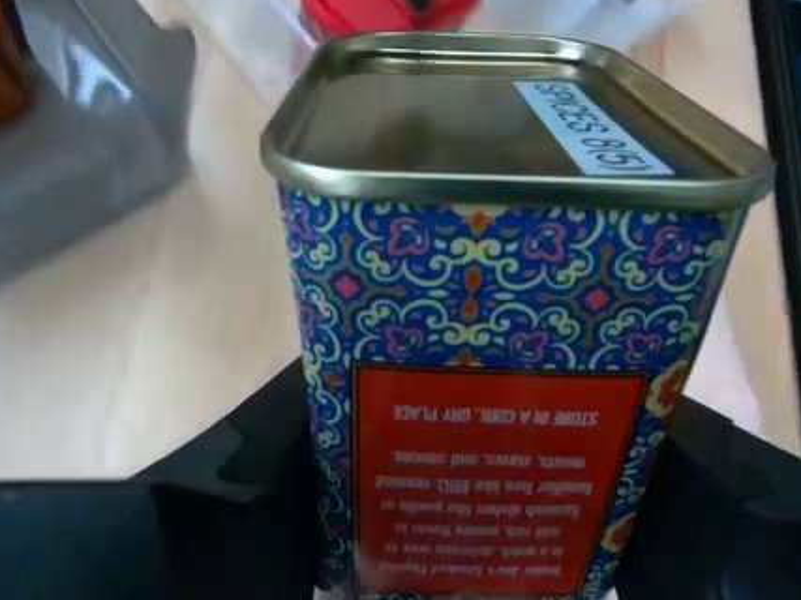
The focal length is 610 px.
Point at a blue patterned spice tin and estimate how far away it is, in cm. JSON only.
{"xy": [518, 194], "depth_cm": 5.2}
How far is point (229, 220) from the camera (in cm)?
27.8
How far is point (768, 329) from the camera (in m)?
0.327
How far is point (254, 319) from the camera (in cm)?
26.6
